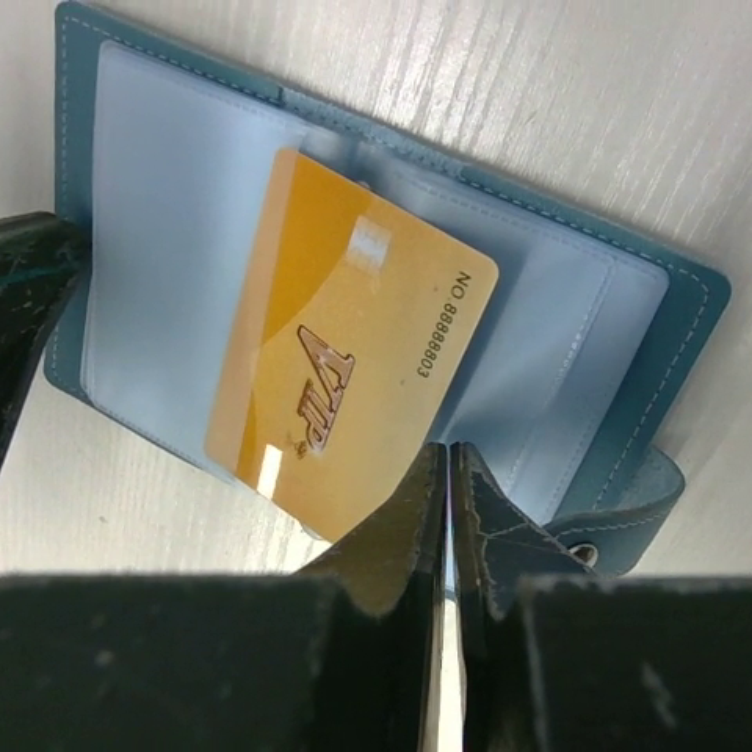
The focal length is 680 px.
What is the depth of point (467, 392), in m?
0.15
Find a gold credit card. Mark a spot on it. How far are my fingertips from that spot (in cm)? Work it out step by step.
Where the fingertips would meet: pixel (446, 454), depth ≈ 15.0 cm
Gold credit card: pixel (367, 290), depth ≈ 14.5 cm
Ahead = object depth − fingertip depth = 14.5 − 15.0 = -0.5 cm
Right of the fingertips ≈ -1.7 cm
Down from the fingertips ≈ -3.5 cm
Distance = √(ahead² + right² + down²) = √((-0.5)² + (-1.7)² + (-3.5)²) = 3.9 cm
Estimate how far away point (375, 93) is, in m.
0.14
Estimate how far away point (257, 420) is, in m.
0.17
